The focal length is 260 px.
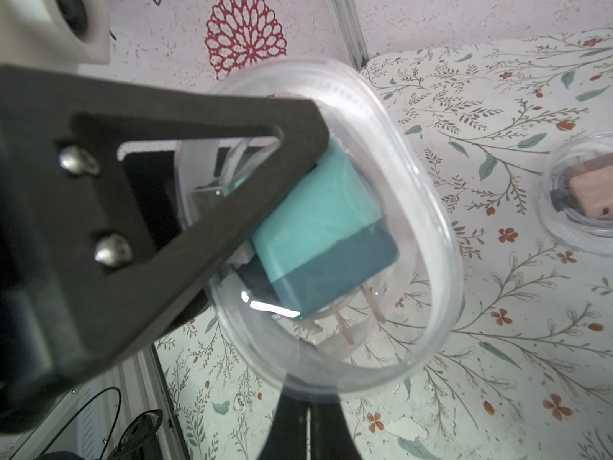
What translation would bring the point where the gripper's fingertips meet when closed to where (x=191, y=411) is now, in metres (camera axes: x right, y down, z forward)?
(-0.145, 0.161, 0.228)

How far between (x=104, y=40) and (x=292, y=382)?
133 mm

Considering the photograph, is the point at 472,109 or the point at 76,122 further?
the point at 472,109

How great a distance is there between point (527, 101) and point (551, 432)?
1.137ft

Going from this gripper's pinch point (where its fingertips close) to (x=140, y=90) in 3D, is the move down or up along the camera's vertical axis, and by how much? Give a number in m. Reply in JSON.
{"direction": "up", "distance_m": 0.077}

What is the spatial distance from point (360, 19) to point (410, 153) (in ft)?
2.186

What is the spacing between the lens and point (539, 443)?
179mm

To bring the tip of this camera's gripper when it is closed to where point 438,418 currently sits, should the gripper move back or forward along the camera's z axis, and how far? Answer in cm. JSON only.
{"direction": "forward", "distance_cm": 11.4}

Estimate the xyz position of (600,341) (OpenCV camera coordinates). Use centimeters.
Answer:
(21.9, 7.7, 18.9)

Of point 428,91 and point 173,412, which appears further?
point 428,91

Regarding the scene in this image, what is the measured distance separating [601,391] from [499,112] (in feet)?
1.006

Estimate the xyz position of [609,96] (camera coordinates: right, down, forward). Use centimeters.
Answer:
(34.0, -13.9, 28.1)

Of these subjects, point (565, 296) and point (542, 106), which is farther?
point (542, 106)

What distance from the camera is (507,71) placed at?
373mm

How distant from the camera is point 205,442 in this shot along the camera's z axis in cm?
29.4

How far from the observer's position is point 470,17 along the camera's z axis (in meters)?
0.442

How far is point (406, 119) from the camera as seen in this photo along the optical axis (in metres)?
0.422

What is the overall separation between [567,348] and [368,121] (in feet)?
0.805

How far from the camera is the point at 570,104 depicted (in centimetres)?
29.9

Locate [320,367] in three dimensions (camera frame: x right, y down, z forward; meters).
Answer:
(0.005, 0.040, 0.081)

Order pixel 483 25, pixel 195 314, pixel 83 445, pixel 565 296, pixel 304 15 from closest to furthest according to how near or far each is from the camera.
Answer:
1. pixel 195 314
2. pixel 565 296
3. pixel 83 445
4. pixel 483 25
5. pixel 304 15

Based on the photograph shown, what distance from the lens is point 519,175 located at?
283 millimetres

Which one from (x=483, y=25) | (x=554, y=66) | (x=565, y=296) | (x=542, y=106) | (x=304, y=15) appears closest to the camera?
(x=565, y=296)

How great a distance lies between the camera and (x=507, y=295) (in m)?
0.231

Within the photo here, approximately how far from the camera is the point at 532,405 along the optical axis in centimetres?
19.0

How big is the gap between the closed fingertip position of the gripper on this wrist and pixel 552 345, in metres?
0.221

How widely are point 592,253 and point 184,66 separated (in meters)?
0.568
